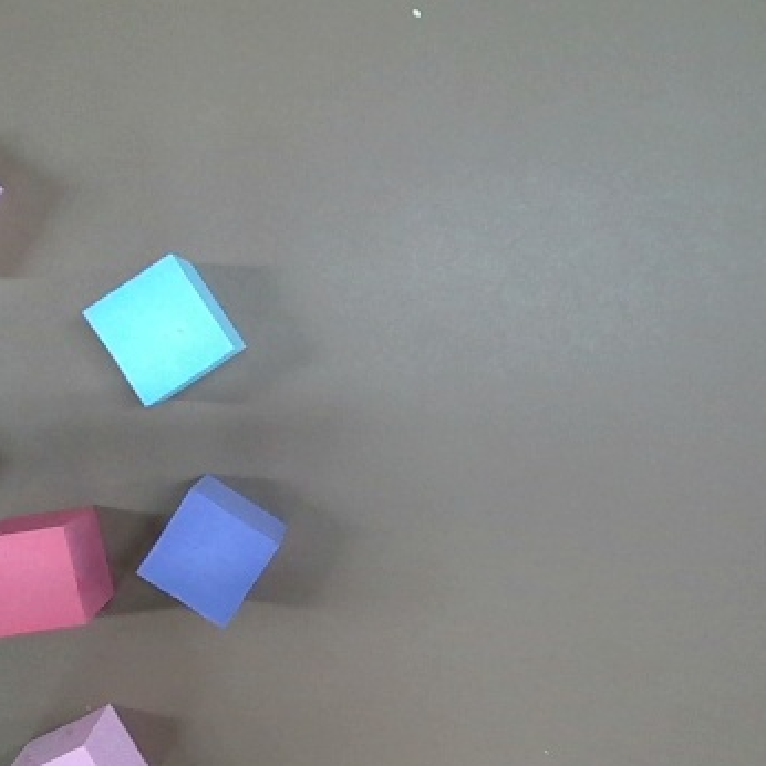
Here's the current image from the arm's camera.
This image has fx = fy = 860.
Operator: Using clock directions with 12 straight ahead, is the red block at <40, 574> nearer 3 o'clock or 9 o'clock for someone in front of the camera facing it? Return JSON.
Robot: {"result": "3 o'clock"}
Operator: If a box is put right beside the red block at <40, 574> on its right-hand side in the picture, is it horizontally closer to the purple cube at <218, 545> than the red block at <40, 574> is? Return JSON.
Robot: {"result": "yes"}
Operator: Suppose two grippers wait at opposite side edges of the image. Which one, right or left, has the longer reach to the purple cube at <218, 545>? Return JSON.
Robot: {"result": "right"}
